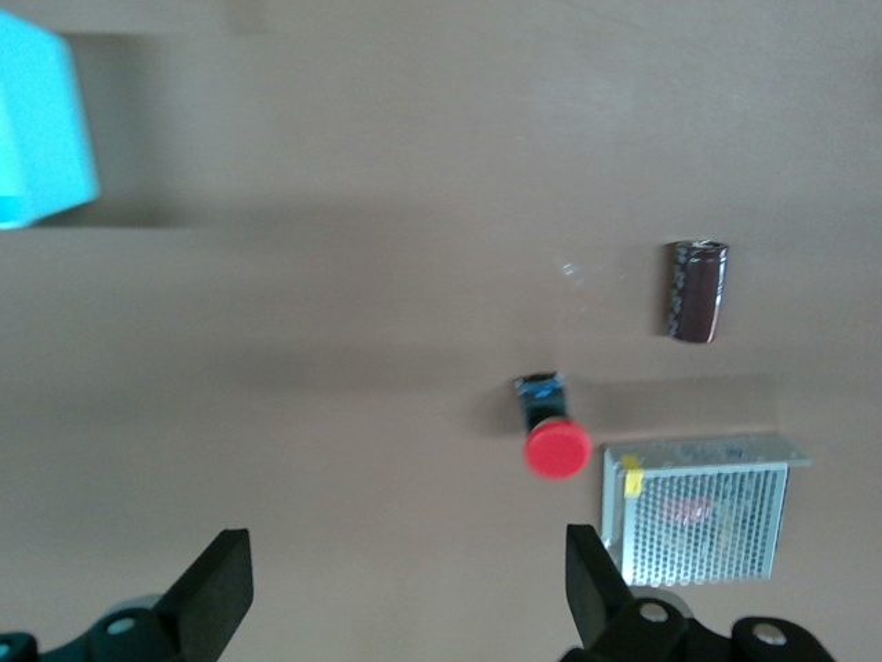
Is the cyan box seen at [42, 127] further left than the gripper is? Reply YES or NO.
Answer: YES
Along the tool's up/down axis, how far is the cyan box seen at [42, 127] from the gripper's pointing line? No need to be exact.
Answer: Up 0.16 m
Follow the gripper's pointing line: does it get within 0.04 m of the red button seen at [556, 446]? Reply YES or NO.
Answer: NO
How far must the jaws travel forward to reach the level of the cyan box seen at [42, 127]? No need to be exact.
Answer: Around 0.14 m
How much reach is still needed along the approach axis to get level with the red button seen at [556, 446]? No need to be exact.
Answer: Around 0.14 m
